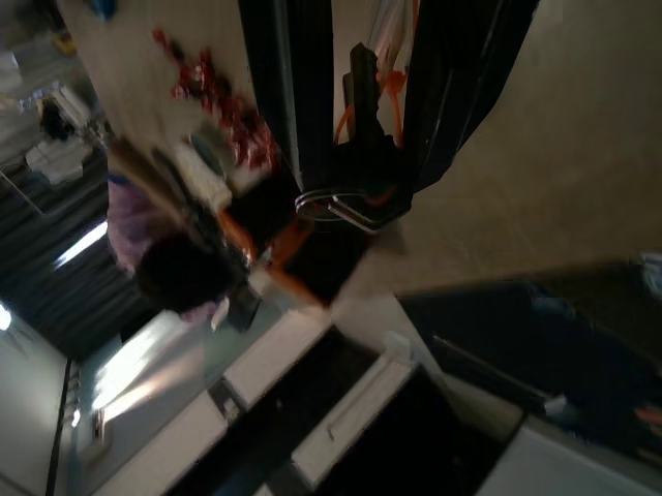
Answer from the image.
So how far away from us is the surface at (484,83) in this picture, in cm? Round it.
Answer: About 7 centimetres
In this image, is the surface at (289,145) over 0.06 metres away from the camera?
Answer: Yep
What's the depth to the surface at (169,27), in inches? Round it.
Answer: About 17 inches
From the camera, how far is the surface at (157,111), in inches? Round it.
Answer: About 26 inches
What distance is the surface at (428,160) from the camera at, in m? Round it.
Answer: About 0.08 metres
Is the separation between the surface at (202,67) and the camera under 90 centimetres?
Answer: Yep
